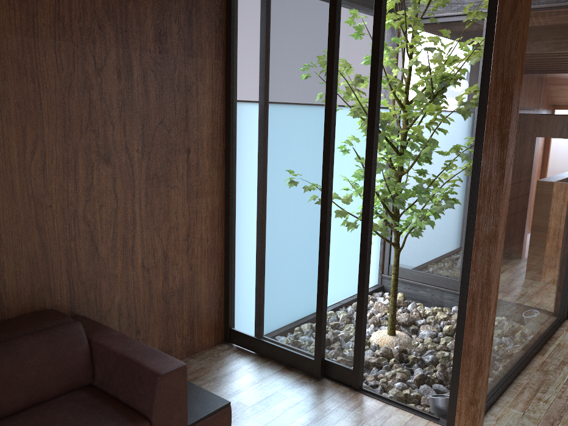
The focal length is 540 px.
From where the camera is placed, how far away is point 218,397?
2.47 meters

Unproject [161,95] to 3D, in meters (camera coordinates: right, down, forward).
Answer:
(-0.65, -0.62, 2.86)

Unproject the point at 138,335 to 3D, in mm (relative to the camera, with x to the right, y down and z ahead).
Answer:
(-798, 673, 2960)

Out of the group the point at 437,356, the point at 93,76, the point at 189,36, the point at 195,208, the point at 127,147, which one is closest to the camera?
the point at 93,76

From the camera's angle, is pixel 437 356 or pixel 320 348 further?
pixel 437 356

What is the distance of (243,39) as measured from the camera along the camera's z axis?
309cm

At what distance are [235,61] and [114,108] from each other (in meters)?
0.82

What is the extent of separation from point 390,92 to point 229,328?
1.85m

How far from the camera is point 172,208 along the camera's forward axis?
3020 mm

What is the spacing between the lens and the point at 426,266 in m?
4.80

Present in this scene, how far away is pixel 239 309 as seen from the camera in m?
3.40

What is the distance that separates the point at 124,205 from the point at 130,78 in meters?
0.64

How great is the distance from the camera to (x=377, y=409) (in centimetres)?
274

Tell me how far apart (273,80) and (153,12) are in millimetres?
705

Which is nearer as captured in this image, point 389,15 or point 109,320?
point 109,320

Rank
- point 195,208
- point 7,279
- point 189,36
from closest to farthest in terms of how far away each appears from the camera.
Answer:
1. point 7,279
2. point 189,36
3. point 195,208

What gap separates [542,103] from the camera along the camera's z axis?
2.81 metres

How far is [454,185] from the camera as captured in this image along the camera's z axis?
12.7ft

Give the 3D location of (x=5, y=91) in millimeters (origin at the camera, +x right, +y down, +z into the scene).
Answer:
(-1153, -502, 2257)

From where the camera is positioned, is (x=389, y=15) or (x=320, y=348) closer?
(x=320, y=348)

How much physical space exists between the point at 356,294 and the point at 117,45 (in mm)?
1737

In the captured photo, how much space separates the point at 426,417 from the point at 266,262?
1209 mm

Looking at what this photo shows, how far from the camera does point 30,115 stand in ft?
7.71
